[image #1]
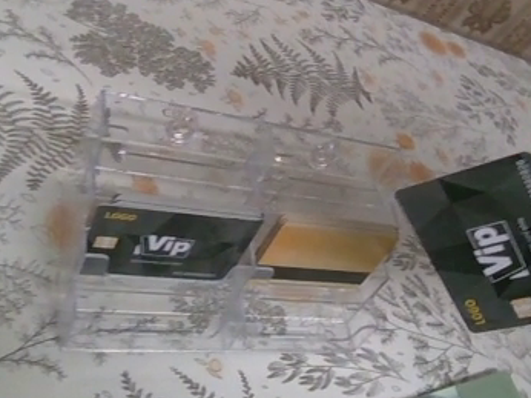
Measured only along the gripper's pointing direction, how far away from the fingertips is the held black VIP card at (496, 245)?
roughly 13.0 centimeters
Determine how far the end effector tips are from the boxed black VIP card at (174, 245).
roughly 23.4 centimeters
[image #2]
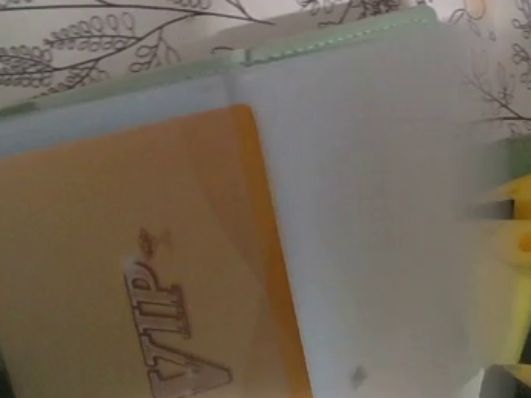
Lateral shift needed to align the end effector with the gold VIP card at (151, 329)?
left 1.6 centimeters
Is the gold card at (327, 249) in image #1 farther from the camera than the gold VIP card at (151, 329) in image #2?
yes
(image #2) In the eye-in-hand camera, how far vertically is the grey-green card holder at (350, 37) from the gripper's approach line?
up 4.0 centimeters
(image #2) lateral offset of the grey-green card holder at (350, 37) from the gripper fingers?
right 2.6 centimeters
